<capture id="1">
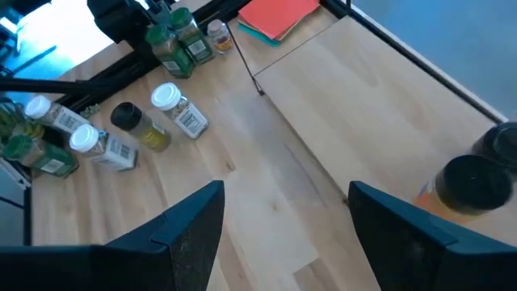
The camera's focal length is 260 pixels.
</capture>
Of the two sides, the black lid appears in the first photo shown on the left.
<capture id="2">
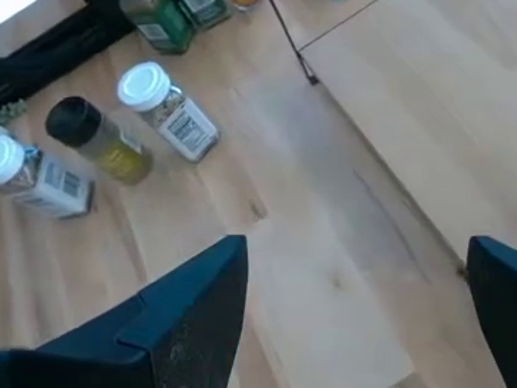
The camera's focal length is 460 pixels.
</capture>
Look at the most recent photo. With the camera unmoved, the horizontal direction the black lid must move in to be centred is right.
